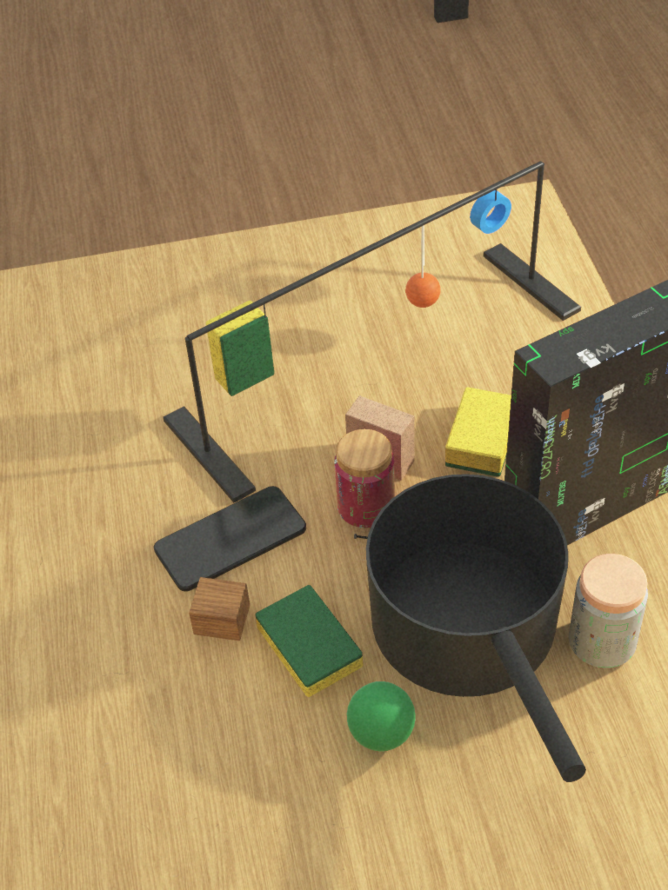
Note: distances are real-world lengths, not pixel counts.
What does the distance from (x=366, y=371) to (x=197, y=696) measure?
493mm

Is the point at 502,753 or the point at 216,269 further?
the point at 216,269

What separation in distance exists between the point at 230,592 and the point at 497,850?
1.231ft

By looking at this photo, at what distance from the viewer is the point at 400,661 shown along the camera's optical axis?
52.68 inches

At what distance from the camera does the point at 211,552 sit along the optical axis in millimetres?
1462

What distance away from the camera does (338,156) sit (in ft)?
11.45

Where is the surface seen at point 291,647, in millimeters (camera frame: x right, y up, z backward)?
(-43, -207, -1354)

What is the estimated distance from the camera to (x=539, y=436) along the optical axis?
4.253 ft

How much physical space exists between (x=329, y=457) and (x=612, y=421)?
0.36m

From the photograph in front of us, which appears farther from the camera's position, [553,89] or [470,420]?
[553,89]

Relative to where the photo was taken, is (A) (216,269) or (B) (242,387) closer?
(B) (242,387)

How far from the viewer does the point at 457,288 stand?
1744mm

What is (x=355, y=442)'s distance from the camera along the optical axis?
4.702 feet

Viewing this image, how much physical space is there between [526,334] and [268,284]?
350 mm

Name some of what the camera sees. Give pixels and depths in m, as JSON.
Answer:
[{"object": "ball", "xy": [381, 716], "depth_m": 1.255}, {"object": "pot", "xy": [471, 584], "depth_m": 1.423}]

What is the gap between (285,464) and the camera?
155.3 centimetres

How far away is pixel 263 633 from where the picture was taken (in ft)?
4.54

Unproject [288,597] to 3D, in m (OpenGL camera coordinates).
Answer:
(-0.048, -0.161, -1.396)
